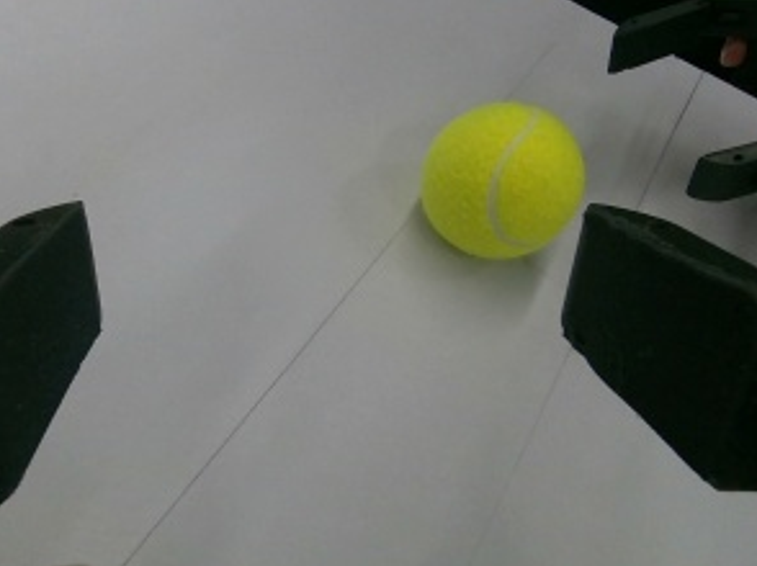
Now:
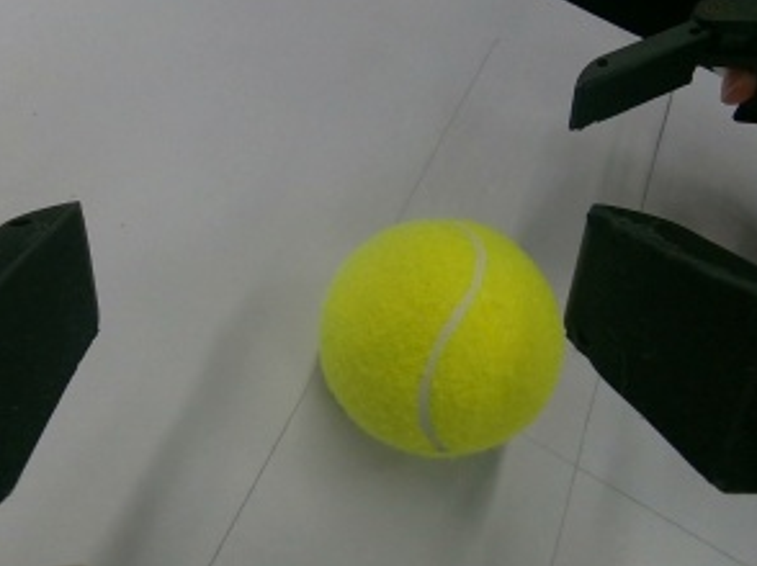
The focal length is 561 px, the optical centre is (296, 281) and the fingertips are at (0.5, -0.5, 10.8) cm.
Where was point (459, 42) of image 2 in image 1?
[525, 39]
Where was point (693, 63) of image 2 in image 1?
[699, 28]
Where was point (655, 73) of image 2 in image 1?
[672, 34]
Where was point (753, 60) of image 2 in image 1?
[742, 29]
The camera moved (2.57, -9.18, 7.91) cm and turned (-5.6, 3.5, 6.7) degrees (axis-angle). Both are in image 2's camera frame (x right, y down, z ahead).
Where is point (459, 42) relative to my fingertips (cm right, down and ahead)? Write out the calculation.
Match in image 1: (525, 39)
Lens distortion: small
Without the rotation = (525, 39) rotated by (5.6, -3.5, -6.7) degrees = (463, -47)
Shift in y = -47 − 42 = -89 px
Pixels from centre = -47 − 281 = -328 px
Depth = (focal length × move down − pixels from centre × move ahead) / shift = (561 × (-9.18) − (-328) × 7.91) / (-89) = (-5149.98 − (-2594.48)) / (-89) = -2555.5 / (-89) = 28.7 cm
Right of the camera = (x − centre x) × depth / focal length = (459 − 296) × 28.7 / 561 = 8.3 cm
Down from the camera = (y − centre y) × depth / focal length = (42 − 281) × 28.7 / 561 = -12.2 cm
From the fingertips = (right, down, depth) − fingertips = (8.3, -12.2, 28.7) − (0.5, -0.5, 10.8) = (7.8, -11.7, 17.9) cm
Would the fingertips close on that exact spot? no
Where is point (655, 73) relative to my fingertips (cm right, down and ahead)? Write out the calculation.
Match in image 1: (672, 34)
Lens distortion: small
Without the rotation = (672, 34) rotated by (5.6, -3.5, -6.7) degrees = (608, -66)
Shift in y = -66 − 73 = -139 px
Pixels from centre = -66 − 281 = -347 px
Depth = (focal length × move down − pixels from centre × move ahead) / shift = (561 × (-9.18) − (-347) × 7.91) / (-139) = (-5149.98 − (-2744.77)) / (-139) = -2405.21 / (-139) = 17.3 cm
Right of the camera ≈ 11.2 cm
Down from the camera ≈ -6.5 cm
From the fingertips = (right, down, depth) − fingertips = (11.2, -6.5, 17.3) − (0.5, -0.5, 10.8) = (10.7, -6.0, 6.5) cm
Would the fingertips close on that exact spot? no
